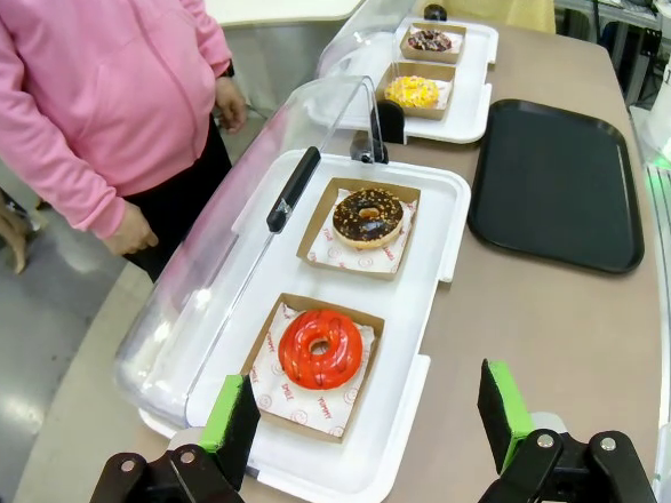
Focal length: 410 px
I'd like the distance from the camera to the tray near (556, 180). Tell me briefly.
The range from the camera to the tray near (556, 180) is 57.4 cm.

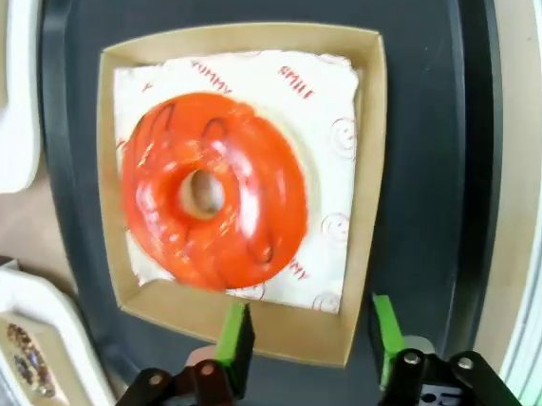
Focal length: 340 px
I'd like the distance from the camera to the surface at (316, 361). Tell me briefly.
The range from the camera to the surface at (316, 361) is 15.4 cm.

